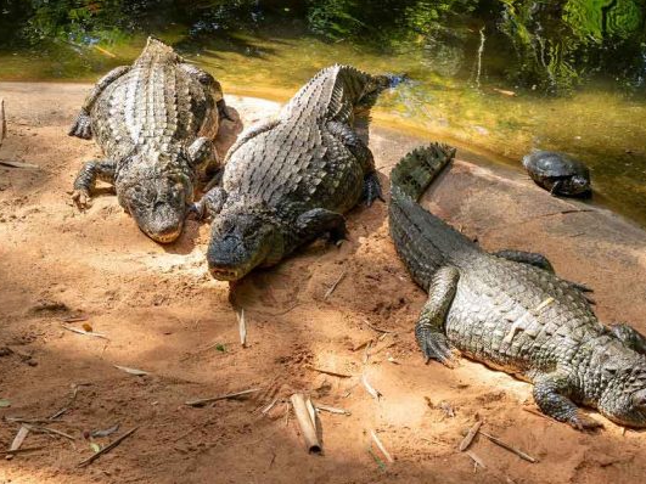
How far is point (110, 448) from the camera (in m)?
3.40
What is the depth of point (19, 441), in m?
3.37
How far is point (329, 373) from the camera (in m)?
4.20
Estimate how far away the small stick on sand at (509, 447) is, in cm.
377.5
